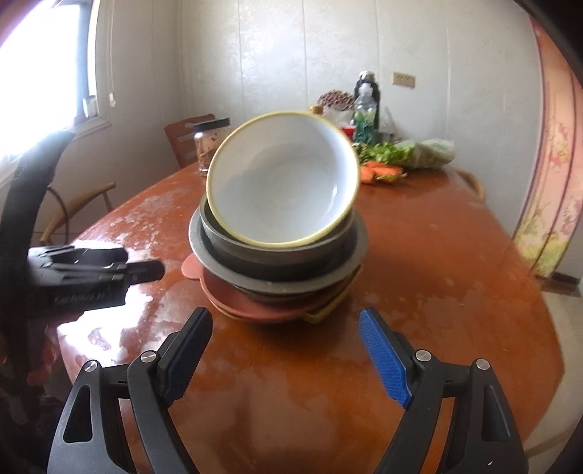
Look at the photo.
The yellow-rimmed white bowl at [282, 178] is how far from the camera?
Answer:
about 186 mm
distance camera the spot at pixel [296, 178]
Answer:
about 184 mm
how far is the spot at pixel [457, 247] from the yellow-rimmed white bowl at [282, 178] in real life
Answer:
about 266 mm
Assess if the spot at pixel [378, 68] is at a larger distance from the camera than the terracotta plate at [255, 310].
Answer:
yep
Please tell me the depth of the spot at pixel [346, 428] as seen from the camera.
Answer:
about 111 mm
